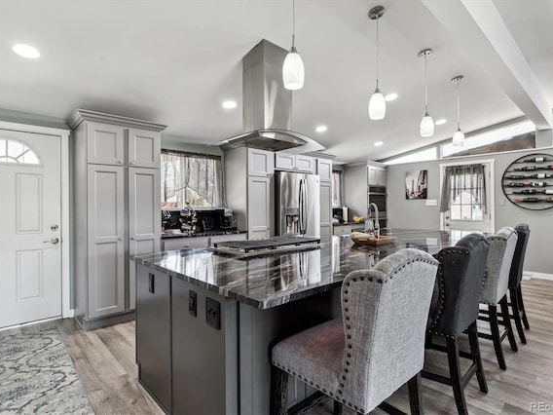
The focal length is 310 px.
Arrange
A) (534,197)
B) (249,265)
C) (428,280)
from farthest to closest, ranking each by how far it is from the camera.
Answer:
(534,197) → (249,265) → (428,280)

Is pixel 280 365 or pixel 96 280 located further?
pixel 96 280

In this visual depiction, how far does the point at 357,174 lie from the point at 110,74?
199 inches

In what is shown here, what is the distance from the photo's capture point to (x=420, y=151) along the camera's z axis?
6.62 meters

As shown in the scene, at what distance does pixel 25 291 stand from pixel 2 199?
0.98 metres

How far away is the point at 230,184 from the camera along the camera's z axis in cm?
469

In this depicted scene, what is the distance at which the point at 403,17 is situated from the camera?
255 cm

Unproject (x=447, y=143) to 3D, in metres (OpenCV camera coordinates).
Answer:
(3.42, -1.28, 6.21)

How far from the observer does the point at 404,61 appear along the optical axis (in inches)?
128

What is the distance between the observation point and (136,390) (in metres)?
2.08

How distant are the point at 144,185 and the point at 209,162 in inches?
53.0

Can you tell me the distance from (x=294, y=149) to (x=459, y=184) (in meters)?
4.46

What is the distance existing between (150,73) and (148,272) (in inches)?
72.3

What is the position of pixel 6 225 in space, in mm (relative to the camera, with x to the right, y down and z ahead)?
(-2721, 182, 3201)

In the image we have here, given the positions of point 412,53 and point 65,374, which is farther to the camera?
point 412,53

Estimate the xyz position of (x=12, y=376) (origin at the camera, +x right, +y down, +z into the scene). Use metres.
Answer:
(-1.92, 1.23, 2.31)

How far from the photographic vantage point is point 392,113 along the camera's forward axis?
15.0ft

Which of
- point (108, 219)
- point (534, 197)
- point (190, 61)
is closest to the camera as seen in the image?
point (190, 61)

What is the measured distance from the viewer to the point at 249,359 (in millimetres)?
1379

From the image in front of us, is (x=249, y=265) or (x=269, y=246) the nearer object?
(x=249, y=265)

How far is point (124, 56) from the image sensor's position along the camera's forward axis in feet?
8.33

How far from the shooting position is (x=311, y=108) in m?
4.03

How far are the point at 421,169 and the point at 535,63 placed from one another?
311 centimetres
